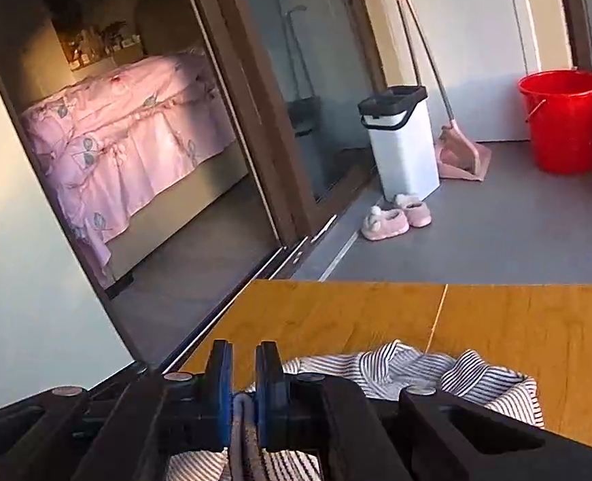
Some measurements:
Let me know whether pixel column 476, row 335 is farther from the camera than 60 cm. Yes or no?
no

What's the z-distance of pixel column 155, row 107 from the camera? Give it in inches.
68.9 in

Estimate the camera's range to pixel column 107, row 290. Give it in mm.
1728 mm

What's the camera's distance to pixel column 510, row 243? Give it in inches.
56.8 in

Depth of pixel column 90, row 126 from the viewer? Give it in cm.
152.9 cm

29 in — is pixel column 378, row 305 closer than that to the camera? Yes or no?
yes

